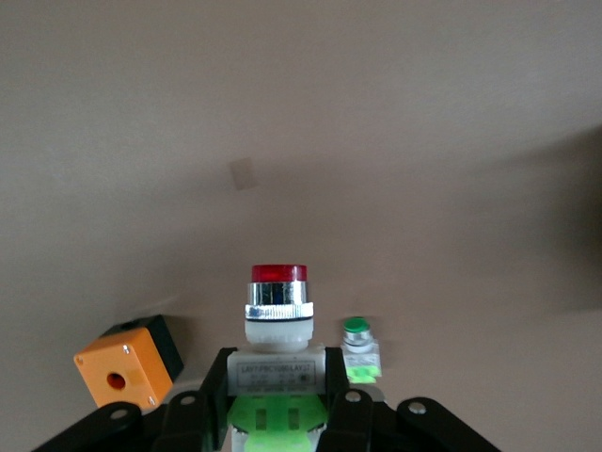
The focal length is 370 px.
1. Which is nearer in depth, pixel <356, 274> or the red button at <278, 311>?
The red button at <278, 311>
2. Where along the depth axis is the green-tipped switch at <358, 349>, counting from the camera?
~37.3cm
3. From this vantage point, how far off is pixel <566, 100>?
~31.3cm
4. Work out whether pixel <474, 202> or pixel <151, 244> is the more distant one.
Pixel <151, 244>
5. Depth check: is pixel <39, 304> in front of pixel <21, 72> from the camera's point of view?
No
